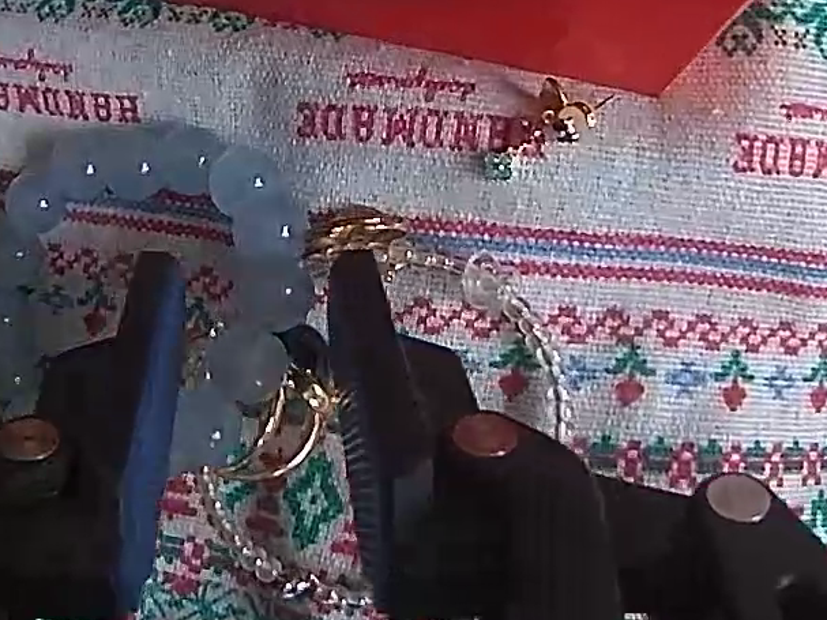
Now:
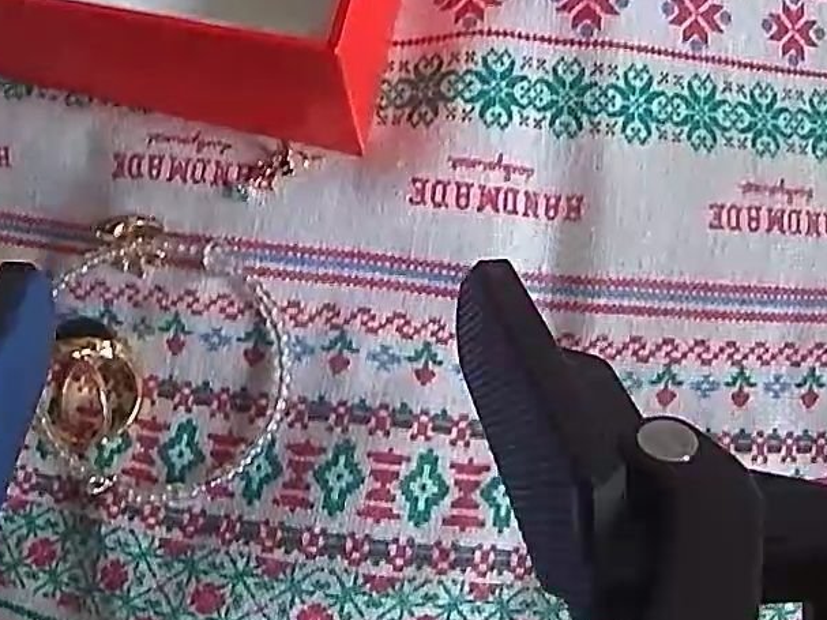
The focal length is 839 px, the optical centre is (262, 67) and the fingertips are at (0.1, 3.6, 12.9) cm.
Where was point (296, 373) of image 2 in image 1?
[574, 407]
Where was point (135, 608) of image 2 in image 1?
out of view
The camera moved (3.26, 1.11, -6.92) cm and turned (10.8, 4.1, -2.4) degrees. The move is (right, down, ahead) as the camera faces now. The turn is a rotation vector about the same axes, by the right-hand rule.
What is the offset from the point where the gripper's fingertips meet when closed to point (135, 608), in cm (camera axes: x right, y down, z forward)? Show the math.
Match in image 1: out of view, so can't triangulate
Depth ≈ 15.6 cm
Right of the camera ≈ -2.8 cm
Down from the camera ≈ 12.0 cm
Offset = (right, down, depth) - fingertips = (-2.8, 12.0, 15.6) - (0.1, 3.6, 12.9) = (-2.9, 8.4, 2.7) cm
Between the fingers? no
